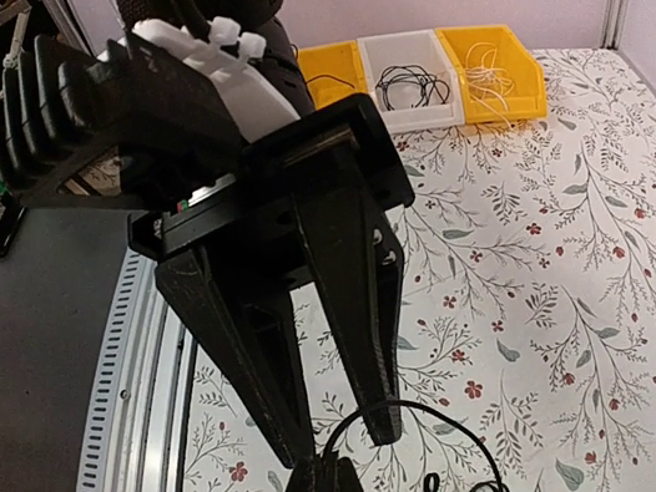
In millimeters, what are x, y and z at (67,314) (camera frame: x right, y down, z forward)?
(-348, 90, 492)

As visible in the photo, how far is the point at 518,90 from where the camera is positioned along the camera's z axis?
1.831ft

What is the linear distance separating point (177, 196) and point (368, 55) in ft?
1.829

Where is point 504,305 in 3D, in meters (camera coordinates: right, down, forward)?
(0.175, 0.058, 0.395)

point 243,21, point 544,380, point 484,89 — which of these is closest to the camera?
point 243,21

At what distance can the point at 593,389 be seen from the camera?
327 millimetres

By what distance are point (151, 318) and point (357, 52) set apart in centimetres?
45.6

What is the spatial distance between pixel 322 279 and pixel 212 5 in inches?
4.38

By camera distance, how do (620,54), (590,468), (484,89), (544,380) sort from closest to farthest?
(590,468) < (544,380) < (484,89) < (620,54)

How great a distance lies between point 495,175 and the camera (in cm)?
49.5

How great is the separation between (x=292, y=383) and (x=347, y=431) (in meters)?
0.240

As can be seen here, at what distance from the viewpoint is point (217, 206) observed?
0.136 m

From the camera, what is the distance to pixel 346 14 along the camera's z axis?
26.78 inches

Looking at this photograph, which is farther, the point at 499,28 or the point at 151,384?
the point at 499,28

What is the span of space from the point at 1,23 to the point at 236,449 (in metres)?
0.958

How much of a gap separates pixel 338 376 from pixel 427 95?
425 mm

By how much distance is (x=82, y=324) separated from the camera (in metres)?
0.477

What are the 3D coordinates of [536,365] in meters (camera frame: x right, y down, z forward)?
(0.195, 0.110, 0.354)

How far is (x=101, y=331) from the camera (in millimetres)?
464

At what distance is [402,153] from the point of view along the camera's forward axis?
54.4cm

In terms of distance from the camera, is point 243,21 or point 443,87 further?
point 443,87

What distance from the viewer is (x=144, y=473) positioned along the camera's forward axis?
1.167ft
